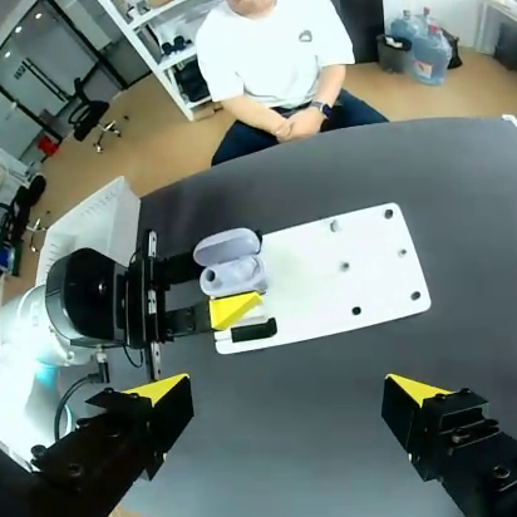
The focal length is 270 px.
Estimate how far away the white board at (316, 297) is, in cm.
38.2
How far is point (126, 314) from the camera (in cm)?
18.9
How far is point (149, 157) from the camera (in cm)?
168.9
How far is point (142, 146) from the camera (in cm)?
176.4
